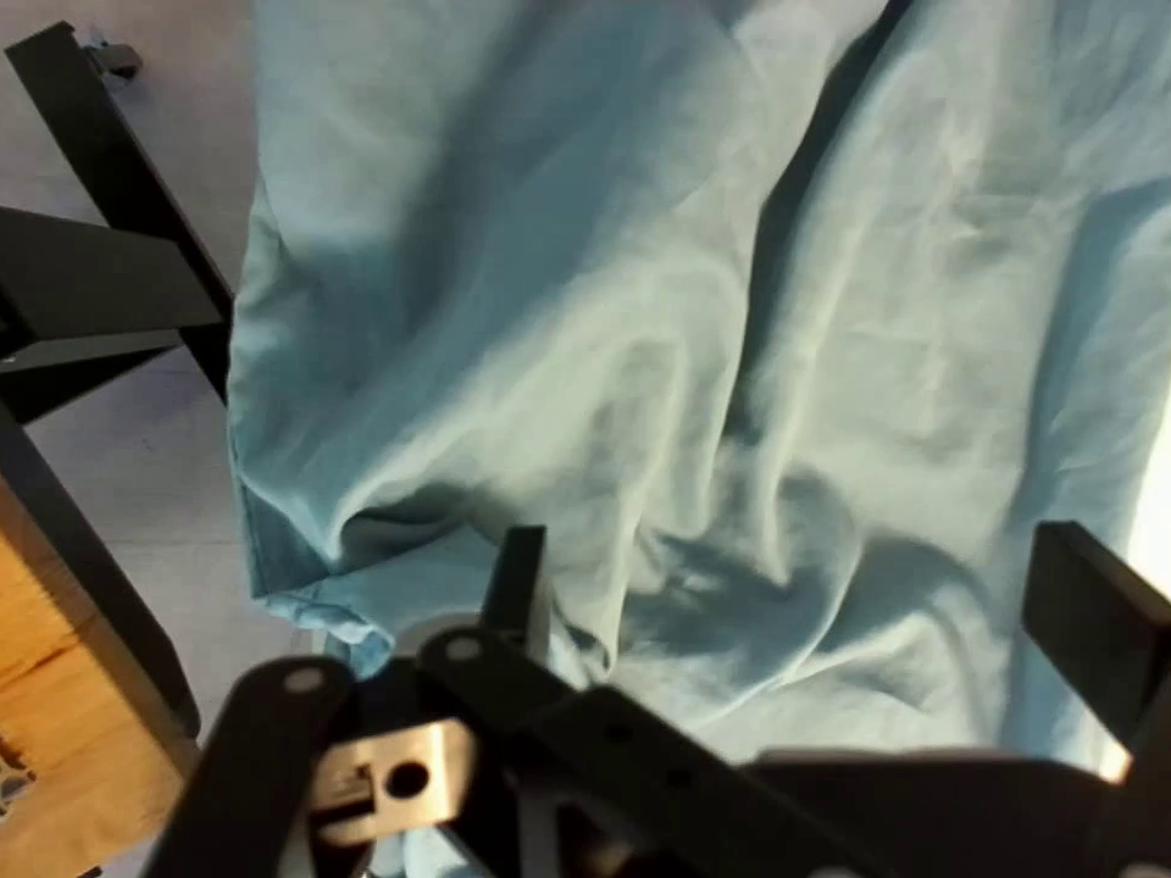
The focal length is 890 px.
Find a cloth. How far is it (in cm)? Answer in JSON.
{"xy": [621, 318], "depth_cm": 27.5}
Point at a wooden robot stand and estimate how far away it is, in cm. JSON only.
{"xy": [25, 660], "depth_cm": 41.2}
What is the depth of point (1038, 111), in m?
0.33
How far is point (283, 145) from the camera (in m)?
0.29
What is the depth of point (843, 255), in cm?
32.2
